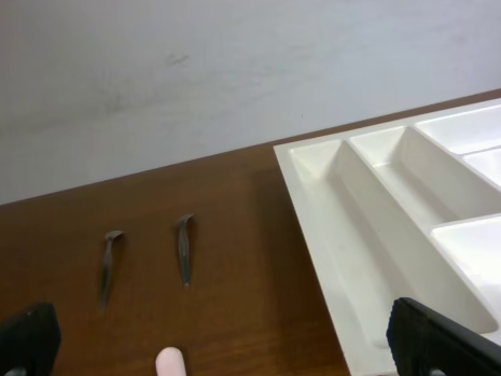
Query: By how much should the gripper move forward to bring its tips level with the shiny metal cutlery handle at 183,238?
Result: 11.3 inches
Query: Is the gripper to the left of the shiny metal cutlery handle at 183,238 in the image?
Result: no
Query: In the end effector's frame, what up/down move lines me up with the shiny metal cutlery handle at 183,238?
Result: down by 6.4 inches
